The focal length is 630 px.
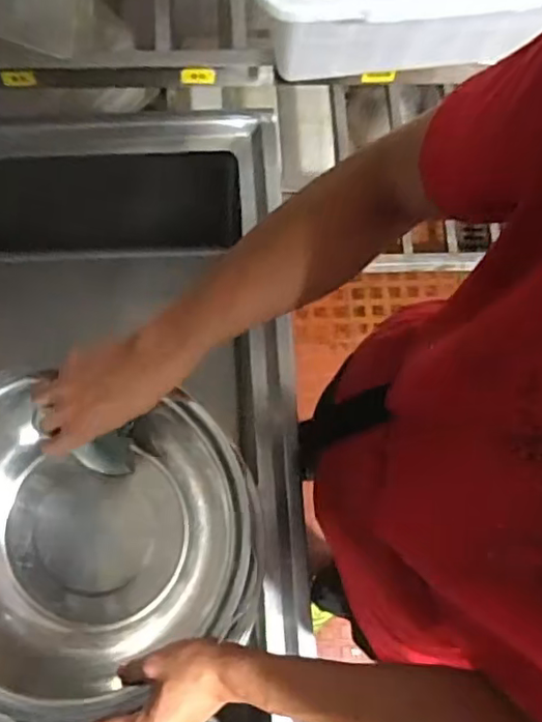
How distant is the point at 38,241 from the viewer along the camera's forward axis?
1.112 m

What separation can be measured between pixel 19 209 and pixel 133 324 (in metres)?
0.307

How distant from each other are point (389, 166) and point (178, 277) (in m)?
0.753

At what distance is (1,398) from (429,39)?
680 mm

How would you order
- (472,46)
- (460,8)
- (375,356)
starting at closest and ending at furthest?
(375,356)
(460,8)
(472,46)

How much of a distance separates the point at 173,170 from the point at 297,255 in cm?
51.5

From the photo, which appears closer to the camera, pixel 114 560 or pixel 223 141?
pixel 114 560

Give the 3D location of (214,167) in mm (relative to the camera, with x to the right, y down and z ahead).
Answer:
(-90, -280, 969)

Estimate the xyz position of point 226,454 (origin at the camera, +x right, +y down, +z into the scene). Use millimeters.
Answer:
(-45, 94, 601)

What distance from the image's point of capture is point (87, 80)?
35.10 inches

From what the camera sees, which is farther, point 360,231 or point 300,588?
point 300,588

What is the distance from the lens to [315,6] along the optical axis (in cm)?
74.5

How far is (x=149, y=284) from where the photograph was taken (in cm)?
120.2

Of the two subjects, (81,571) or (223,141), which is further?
(223,141)

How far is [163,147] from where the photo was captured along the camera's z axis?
0.937 metres

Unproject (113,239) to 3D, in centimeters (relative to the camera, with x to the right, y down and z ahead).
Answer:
(-28.4, -20.8, 112.8)

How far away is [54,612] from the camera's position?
2.033 ft

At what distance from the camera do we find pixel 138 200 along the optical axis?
102.5 centimetres

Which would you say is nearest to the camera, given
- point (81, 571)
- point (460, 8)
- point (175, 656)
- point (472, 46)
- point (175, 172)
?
point (175, 656)

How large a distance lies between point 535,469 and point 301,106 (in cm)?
116.1

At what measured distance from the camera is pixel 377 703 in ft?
1.456

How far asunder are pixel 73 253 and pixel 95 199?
159 millimetres

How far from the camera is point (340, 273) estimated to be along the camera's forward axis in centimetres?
53.8
